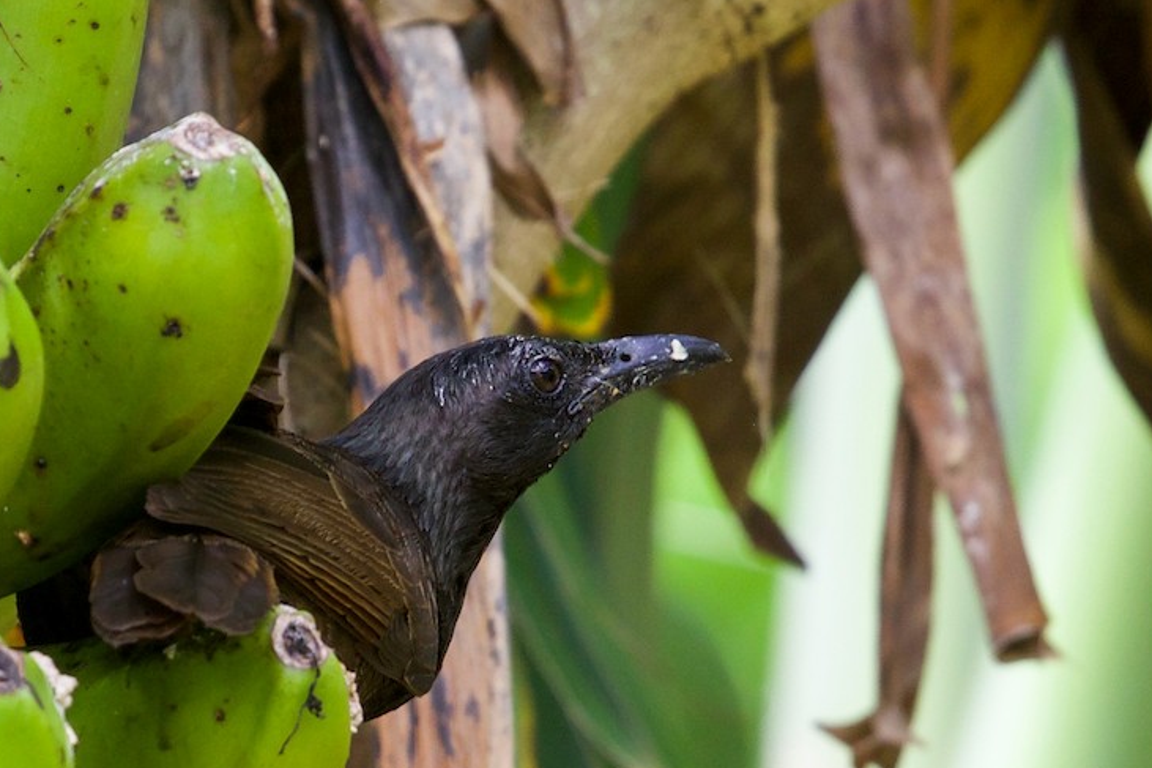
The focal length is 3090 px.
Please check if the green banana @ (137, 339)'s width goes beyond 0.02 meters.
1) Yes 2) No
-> 1
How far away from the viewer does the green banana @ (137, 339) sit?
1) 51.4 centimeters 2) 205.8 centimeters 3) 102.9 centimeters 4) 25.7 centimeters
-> 1
